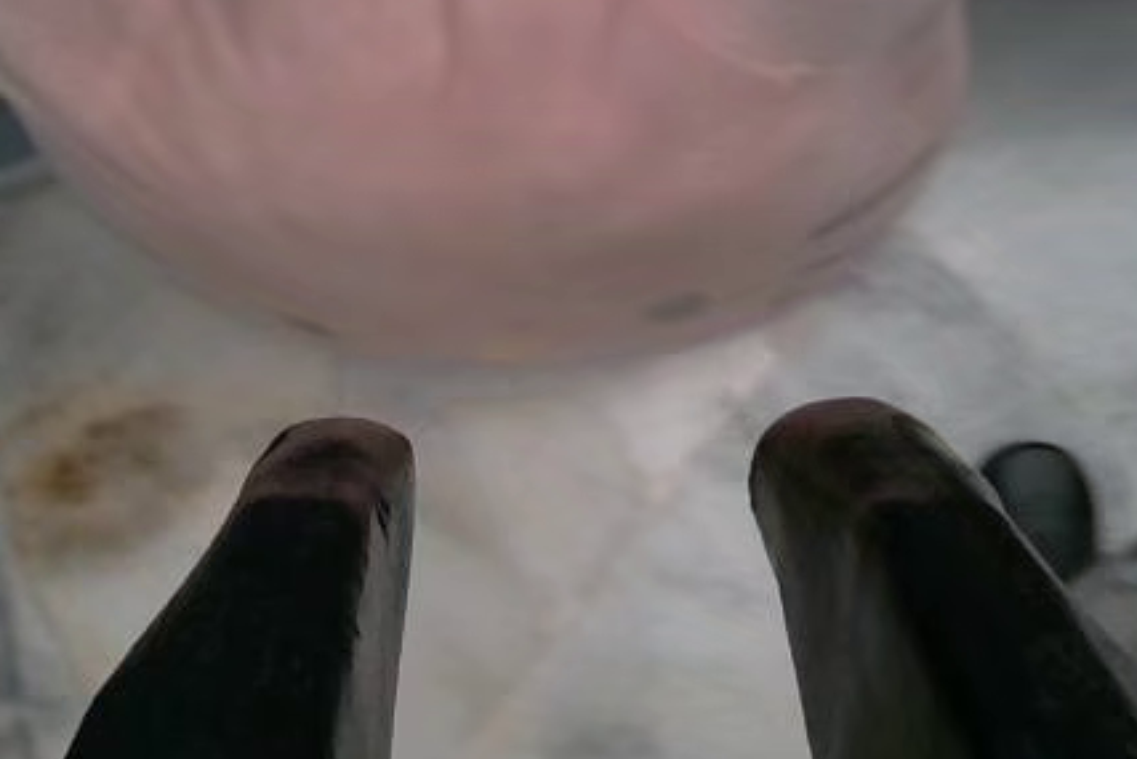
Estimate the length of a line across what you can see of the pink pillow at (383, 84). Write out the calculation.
Physical span: about 36.1 cm
Endpoints: (23, 116), (964, 33)
Span in pixels = sqrt((964 - 23)^2 + (116 - 33)^2) = 945 px
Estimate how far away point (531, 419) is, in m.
0.660
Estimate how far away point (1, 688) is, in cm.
75.3
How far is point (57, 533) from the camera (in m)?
0.730
